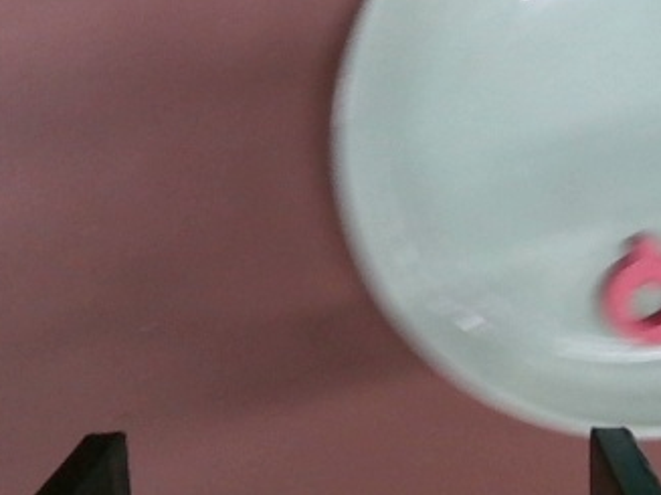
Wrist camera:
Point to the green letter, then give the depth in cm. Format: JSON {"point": null, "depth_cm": null}
Camera distance of the pinkish-red letter at 649,291? (Unit: cm) Format: JSON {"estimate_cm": 25.8}
How far into the scene is the surface at 203,455, counting from the camera? (Unit: cm) Format: JSON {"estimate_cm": 30.2}
Distance from camera to the mint plate at 427,75: does it exceed 30 centimeters? Format: JSON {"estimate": false}
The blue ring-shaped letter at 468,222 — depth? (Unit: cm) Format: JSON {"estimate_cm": null}
